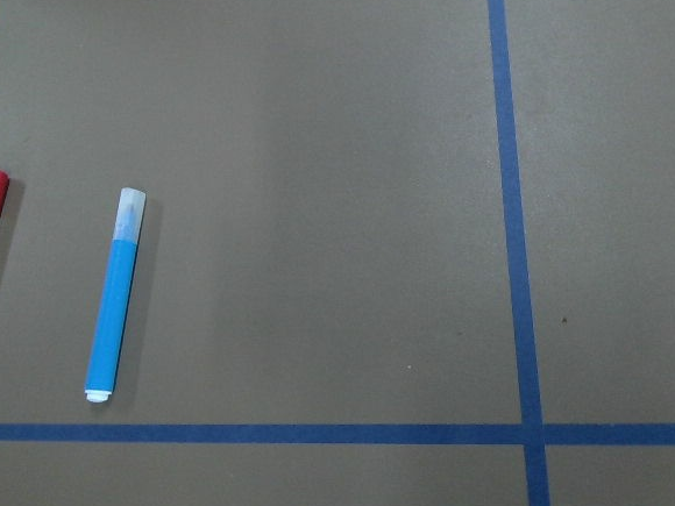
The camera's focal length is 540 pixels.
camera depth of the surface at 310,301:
31 centimeters.
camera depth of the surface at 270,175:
35 centimeters.
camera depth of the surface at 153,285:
34 centimeters.
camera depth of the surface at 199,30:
39 centimeters.
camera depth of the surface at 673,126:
30 centimeters.
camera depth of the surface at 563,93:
32 centimeters.
